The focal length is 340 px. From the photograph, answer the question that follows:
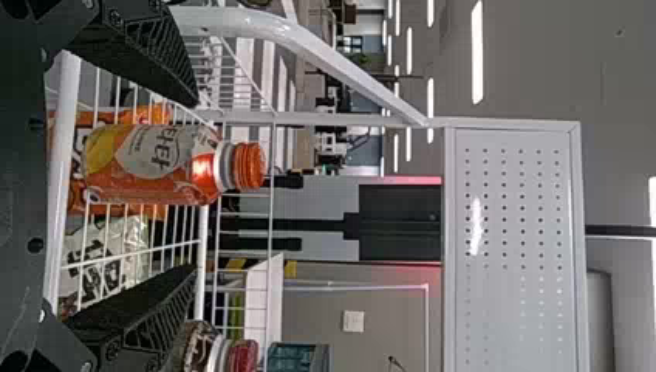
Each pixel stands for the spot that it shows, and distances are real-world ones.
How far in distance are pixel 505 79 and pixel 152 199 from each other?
150.87 inches

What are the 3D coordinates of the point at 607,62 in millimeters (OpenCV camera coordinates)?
(1805, -788, 2145)

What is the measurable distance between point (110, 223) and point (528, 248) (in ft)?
1.867

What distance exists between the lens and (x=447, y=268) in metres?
0.455

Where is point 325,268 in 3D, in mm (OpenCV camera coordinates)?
(-16, 530, 2110)

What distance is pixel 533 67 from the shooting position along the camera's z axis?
2.939 m

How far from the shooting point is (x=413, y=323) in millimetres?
1991

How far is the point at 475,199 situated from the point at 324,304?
1771 mm

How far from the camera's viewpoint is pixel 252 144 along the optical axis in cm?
26.4

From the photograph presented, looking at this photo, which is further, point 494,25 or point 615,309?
point 494,25

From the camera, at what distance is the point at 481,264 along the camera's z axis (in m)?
0.454

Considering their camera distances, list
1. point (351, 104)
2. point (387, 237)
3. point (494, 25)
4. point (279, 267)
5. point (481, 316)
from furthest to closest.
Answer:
point (351, 104) → point (494, 25) → point (279, 267) → point (387, 237) → point (481, 316)

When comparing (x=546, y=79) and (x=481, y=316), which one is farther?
(x=546, y=79)

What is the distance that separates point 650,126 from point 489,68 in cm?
217.5

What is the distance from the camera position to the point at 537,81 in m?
2.854

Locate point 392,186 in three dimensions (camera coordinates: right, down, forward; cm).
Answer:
(27.5, 0.9, 144.2)

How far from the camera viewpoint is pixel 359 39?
920.3cm

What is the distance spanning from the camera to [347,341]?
202.5 centimetres

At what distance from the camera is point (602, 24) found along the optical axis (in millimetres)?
2224

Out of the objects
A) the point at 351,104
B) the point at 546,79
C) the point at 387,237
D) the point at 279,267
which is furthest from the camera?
the point at 351,104

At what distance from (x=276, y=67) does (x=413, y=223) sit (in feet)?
13.060

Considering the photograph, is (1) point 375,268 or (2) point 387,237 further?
(1) point 375,268

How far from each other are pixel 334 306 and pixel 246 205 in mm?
841
